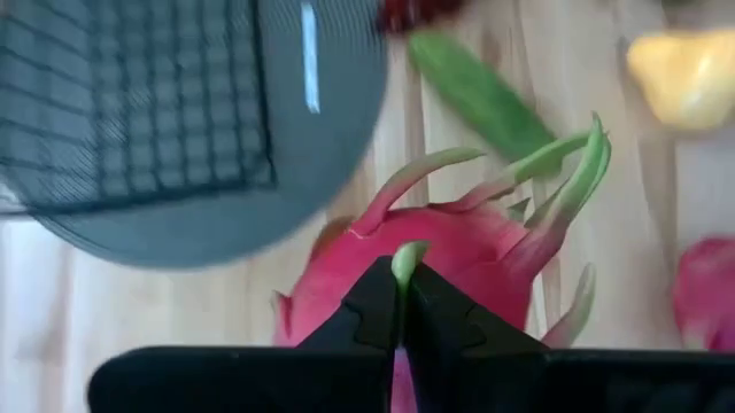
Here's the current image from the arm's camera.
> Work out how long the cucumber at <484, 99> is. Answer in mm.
about 140 mm
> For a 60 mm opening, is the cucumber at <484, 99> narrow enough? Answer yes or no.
yes
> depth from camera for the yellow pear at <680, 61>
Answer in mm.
about 269 mm
